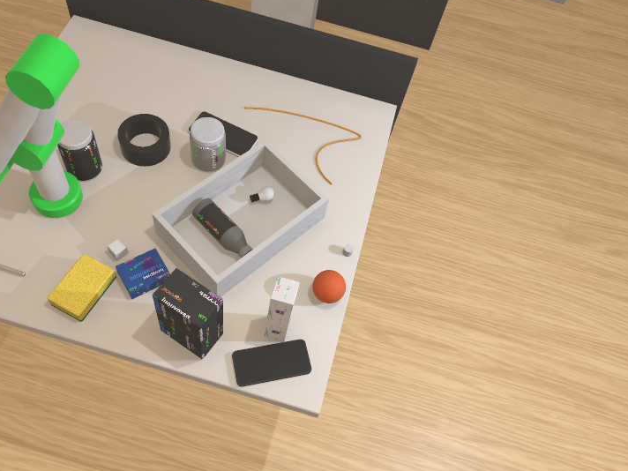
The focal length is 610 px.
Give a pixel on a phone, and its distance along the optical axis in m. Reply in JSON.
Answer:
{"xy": [271, 362], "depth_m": 1.146}

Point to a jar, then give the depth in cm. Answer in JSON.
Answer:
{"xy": [207, 144], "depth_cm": 127.1}

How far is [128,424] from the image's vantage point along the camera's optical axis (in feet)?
5.671

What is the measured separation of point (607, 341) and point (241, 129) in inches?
57.31

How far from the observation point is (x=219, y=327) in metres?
1.116

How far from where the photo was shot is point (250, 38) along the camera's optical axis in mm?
1465

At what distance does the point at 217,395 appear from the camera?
1.803 meters

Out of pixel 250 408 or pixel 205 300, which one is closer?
pixel 205 300

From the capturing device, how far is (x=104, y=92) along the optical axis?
143.2 centimetres

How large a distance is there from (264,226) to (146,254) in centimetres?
25.2

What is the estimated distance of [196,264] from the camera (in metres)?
1.169

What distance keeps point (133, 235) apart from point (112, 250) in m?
0.067

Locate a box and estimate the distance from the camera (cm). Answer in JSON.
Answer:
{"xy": [189, 313], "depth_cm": 100.7}

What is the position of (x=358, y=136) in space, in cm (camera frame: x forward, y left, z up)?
(146.3, -10.7, 23.8)

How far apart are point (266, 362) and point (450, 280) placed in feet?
3.656

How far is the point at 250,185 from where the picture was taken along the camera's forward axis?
134.8cm

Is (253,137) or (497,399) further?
(497,399)

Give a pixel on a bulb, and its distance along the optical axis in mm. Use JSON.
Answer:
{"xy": [263, 195], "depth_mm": 1306}

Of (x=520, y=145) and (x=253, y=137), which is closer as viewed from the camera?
(x=253, y=137)

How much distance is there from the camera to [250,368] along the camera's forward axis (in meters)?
1.135

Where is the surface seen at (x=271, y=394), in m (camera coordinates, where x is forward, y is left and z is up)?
(1.124, 0.079, -0.295)
